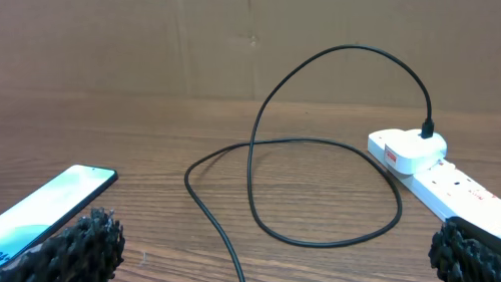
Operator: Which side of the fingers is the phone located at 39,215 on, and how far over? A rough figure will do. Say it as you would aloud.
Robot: left twenty-seven centimetres
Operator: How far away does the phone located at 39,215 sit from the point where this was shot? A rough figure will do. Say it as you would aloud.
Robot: thirty-six centimetres
